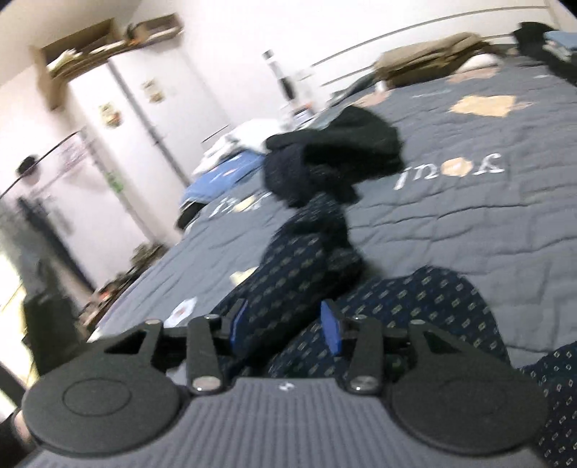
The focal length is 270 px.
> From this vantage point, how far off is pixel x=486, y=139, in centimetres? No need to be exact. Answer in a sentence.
Looking through the camera, pixel x=486, y=139 is about 39 cm away.
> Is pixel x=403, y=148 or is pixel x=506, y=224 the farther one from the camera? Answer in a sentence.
Comparing how far pixel x=403, y=148 and pixel x=506, y=224 are from the camera, the farther is pixel x=403, y=148.
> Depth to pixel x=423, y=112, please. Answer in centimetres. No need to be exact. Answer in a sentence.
Pixel x=423, y=112 is at a depth of 66 cm.
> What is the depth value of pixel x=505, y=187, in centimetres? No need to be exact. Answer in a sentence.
The distance from the camera to pixel x=505, y=187 is 28 cm.
